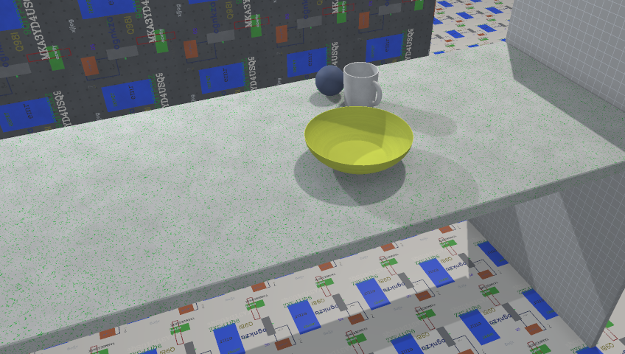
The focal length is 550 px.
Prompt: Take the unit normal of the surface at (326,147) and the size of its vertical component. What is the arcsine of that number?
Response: 58°.

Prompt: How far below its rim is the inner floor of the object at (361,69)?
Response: 71 mm.

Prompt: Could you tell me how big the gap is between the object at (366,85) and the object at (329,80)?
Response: 8 mm.

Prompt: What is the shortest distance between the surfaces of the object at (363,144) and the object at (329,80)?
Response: 123 mm.

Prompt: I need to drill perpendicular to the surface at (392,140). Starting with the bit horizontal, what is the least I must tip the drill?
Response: 51°.

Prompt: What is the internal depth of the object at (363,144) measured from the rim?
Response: 51 mm.

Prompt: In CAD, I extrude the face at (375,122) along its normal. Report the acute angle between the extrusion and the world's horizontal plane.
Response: 41°.

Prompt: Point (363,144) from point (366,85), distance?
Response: 144 mm.

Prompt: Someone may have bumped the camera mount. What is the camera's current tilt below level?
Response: 37°.

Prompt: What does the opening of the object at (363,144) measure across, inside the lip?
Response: 196 mm.

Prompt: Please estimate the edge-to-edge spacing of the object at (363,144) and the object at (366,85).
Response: 64 mm.

